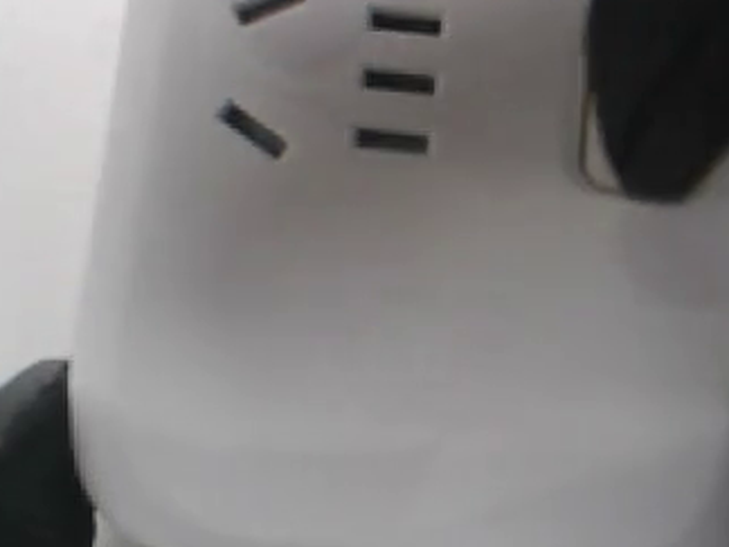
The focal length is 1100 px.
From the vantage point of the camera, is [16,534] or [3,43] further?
[3,43]

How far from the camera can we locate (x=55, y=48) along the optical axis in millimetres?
149

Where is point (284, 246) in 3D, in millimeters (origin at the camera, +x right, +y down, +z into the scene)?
(-8, -3, 109)

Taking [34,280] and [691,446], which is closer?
[691,446]

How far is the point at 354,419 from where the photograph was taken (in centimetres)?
10.9

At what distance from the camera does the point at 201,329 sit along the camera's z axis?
0.357 ft

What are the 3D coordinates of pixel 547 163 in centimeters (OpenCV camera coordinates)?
(1.8, -1.1, 11.0)

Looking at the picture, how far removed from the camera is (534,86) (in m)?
0.110

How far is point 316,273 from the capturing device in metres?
0.109

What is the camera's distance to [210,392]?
0.108 meters

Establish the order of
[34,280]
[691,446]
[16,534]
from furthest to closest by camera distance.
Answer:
[34,280] → [691,446] → [16,534]

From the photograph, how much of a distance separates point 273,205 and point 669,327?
41 millimetres

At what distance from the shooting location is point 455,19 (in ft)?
0.361

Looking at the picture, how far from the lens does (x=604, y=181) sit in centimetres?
11.0

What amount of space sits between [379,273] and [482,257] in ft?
0.034

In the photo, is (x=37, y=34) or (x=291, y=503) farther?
(x=37, y=34)

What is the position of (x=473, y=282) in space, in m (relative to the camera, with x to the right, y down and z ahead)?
(0.011, 0.001, 0.109)

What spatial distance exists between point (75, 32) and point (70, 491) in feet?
0.247

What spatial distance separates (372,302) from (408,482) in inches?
0.69

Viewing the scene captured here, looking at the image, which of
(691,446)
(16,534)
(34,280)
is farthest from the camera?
(34,280)

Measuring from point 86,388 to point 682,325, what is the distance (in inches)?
2.27

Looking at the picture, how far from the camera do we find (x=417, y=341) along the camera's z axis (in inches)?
4.29
